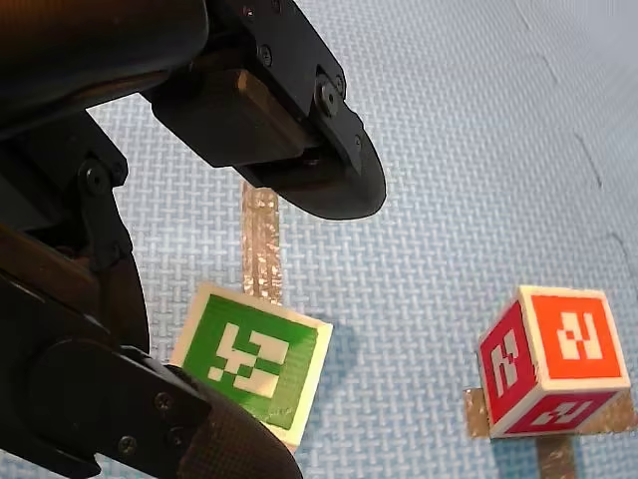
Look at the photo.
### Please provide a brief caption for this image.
Black gripper above two patterned cubes

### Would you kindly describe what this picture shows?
A black robotic gripper is positioned over a light blue textured surface with strips of brown tape, near a green cube and a red and orange cube that bear white block patterns.

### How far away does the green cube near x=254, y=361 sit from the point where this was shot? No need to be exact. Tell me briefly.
15 cm, roughly.

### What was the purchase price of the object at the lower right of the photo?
The purchase price cannot be determined from the photo.

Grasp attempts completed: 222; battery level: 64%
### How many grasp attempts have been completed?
A total of 222 grasp attempts have been completed.

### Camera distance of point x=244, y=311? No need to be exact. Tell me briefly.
About 16 cm.

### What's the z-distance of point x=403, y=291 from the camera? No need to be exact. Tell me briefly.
Close to 22 cm.

